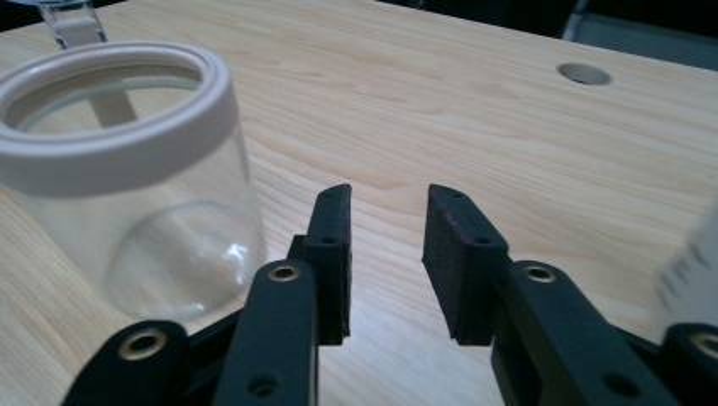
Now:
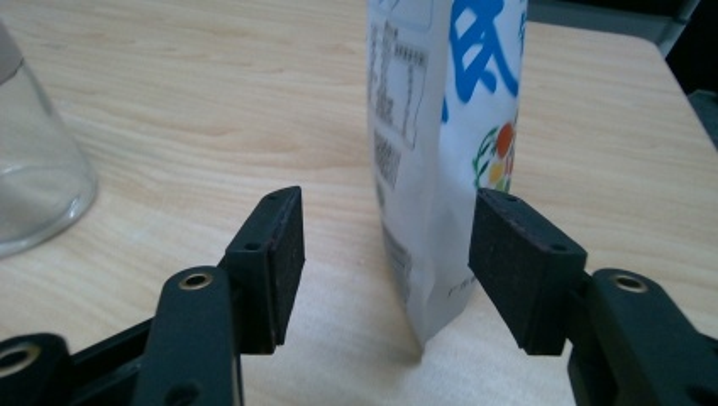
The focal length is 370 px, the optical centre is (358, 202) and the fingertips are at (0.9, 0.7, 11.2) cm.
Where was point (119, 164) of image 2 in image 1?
[280, 212]
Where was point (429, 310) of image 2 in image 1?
out of view
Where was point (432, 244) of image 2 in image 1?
out of view
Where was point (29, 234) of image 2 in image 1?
[203, 296]
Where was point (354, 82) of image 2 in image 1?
[525, 135]
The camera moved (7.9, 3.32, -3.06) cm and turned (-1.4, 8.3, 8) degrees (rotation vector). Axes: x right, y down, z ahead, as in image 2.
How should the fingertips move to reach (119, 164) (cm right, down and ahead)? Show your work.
Match in image 1: (280, 212)
Lens distortion: small
With the camera's turn undone = (280, 212) rotated by (1.4, -8.3, -8) degrees = (224, 218)
Shift in x = 224 − 119 = 105 px
Pixels from centre = 224 − 358 = -134 px
Depth = (focal length × move right − pixels from centre × move ahead) / shift = (370 × 7.9 − (-134) × (-3.06)) / 105 = (2923 − 410.04) / 105 = 2512.96 / 105 = 23.9 cm
Right of the camera ≈ -15.6 cm
Down from the camera ≈ -2.5 cm
Offset = (right, down, depth) − fingertips = (-15.6, -2.5, 23.9) − (0.9, 0.7, 11.2) = (-16.5, -3.2, 12.7) cm
If I closed now, would that point be between the fingertips? no
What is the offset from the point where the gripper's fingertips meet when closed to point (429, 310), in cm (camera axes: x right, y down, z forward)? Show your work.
Match in image 1: out of view, so can't triangulate
Depth ≈ 14.3 cm
Right of the camera = (x − centre x) × depth / focal length = (429 − 358) × 14.3 / 370 = 2.7 cm
Down from the camera = (y − centre y) × depth / focal length = (310 − 202) × 14.3 / 370 = 4.2 cm
Offset = (right, down, depth) − fingertips = (2.7, 4.2, 14.3) − (0.9, 0.7, 11.2) = (1.8, 3.5, 3.1) cm
If I closed now, would that point be between the fingertips? no
